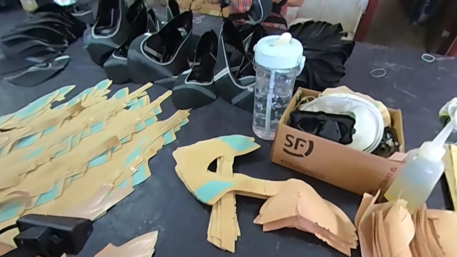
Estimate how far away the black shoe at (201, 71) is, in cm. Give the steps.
Opposite edges: (204, 32), (203, 106)
Real size parallel to the image plane: about 21.6 cm
Apparent size = sqrt((204 - 203)^2 + (106 - 32)^2) = 74 px
Focal length: about 250 px
Distance from the camera = focal length * real size / apparent size = 250 * 21.6 / 74 = 73.0 cm
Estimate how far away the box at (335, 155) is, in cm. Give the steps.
Opposite edges: (275, 134), (403, 163)
Real size parallel to the image plane: about 25.7 cm
Apparent size = sqrt((403 - 275)^2 + (163 - 134)^2) = 131 px
Distance from the camera = focal length * real size / apparent size = 250 * 25.7 / 131 = 49.0 cm
